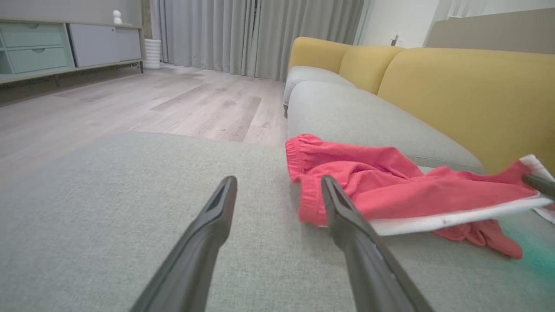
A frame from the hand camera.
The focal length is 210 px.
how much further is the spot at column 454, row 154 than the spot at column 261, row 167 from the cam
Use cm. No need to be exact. 29cm
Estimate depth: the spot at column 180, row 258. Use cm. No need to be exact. 6cm
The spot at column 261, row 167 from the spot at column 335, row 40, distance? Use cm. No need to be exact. 355cm
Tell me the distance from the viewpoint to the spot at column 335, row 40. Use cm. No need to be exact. 318cm
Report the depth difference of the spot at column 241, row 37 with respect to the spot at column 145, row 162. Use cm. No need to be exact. 288cm
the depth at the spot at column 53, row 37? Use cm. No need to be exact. 138cm
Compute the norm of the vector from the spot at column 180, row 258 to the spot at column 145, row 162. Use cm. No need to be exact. 28cm
